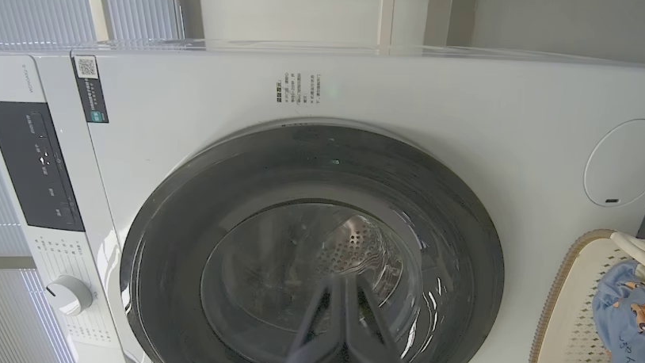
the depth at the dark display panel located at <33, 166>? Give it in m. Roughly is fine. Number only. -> 0.44
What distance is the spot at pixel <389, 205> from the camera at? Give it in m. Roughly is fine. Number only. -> 0.44
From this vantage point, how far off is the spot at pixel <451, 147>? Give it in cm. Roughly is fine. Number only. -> 44
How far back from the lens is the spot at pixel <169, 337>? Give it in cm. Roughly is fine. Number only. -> 50
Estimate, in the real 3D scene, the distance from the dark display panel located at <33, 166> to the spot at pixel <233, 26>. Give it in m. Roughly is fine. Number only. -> 0.90
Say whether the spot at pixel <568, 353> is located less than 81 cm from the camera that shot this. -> Yes
